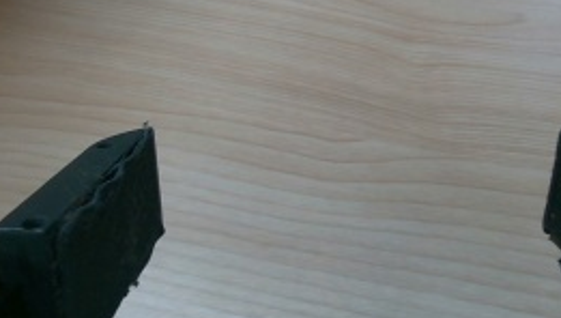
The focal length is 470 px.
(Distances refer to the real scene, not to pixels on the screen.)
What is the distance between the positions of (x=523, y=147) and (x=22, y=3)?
25.7cm

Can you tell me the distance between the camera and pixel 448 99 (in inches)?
7.89

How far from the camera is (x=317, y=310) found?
0.507ft

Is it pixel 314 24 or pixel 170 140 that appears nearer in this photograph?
pixel 170 140

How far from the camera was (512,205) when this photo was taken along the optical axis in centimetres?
17.1

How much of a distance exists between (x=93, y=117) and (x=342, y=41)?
11.9 cm

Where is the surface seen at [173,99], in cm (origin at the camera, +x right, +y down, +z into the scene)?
(-4.7, -2.6, 20.8)

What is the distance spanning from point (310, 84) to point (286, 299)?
96mm

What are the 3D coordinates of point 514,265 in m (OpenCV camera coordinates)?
(0.081, 0.036, 0.158)

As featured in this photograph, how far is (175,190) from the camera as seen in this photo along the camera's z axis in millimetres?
183

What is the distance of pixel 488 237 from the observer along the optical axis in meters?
0.165

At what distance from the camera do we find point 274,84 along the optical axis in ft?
0.689

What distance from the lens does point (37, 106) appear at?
20.9 centimetres

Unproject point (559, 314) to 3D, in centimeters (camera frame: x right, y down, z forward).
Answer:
(9.0, 5.0, 14.9)

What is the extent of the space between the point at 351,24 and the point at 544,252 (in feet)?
0.444

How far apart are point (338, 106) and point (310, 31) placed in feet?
0.166

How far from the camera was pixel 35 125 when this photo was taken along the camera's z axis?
0.203 meters

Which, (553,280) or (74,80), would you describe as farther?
(74,80)

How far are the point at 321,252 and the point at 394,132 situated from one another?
61 millimetres

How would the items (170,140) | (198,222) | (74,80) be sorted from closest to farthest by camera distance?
(198,222) → (170,140) → (74,80)

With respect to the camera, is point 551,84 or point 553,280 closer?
point 553,280

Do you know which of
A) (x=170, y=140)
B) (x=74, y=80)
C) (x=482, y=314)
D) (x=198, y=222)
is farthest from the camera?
(x=74, y=80)

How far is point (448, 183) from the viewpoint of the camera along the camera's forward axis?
178mm
